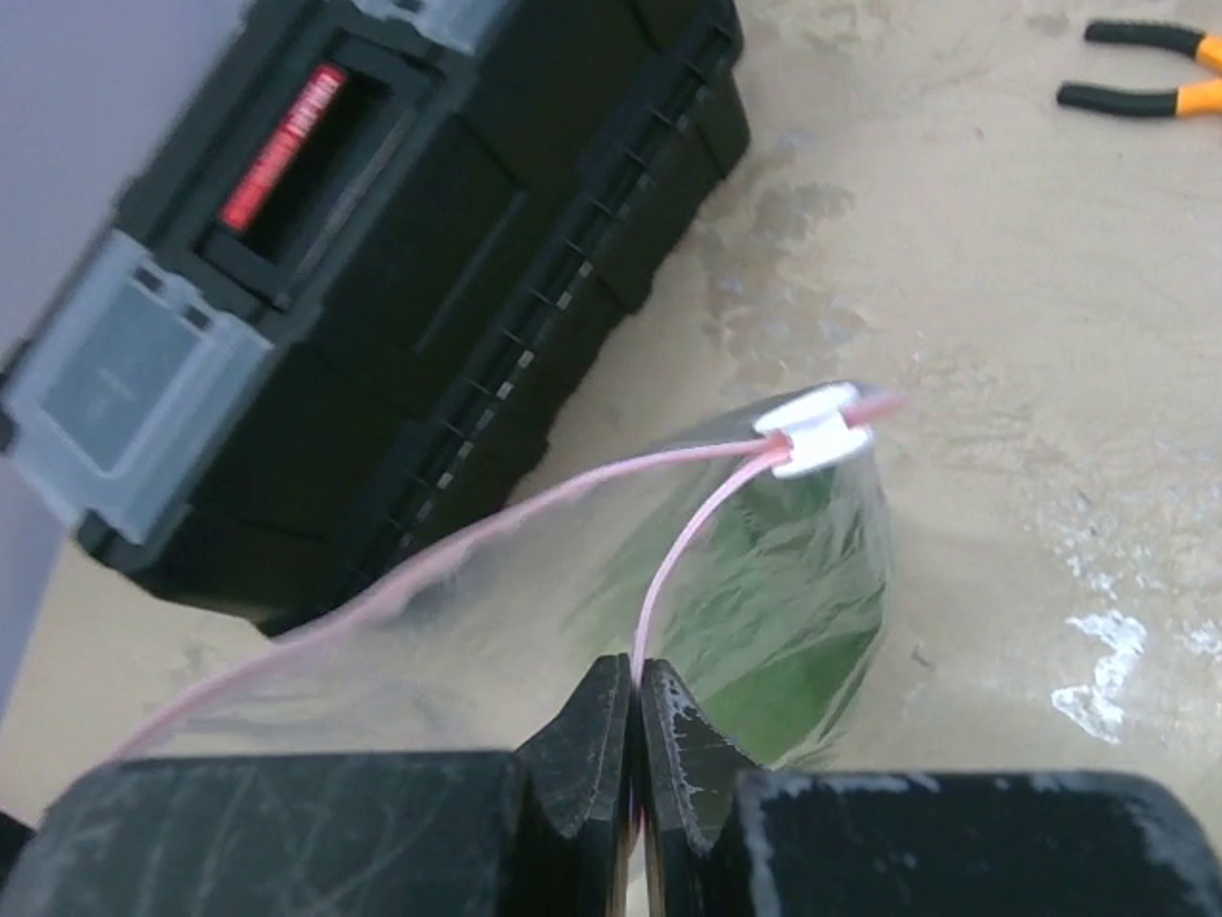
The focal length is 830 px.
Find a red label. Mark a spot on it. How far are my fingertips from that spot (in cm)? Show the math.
Where the fingertips would meet: at (635, 673), depth ≈ 14.6 cm
Red label: at (327, 77), depth ≈ 38.5 cm
Forward = object depth - fingertip depth = 38.5 - 14.6 = 23.9 cm
Right of the fingertips ≈ -14.8 cm
Down from the fingertips ≈ -21.9 cm
Straight-line distance = √(forward² + right² + down²) = √(23.9² + (-14.8)² + (-21.9)²) = 35.6 cm
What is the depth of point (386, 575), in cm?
42.5
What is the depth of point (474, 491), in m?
0.466
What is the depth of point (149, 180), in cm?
41.2
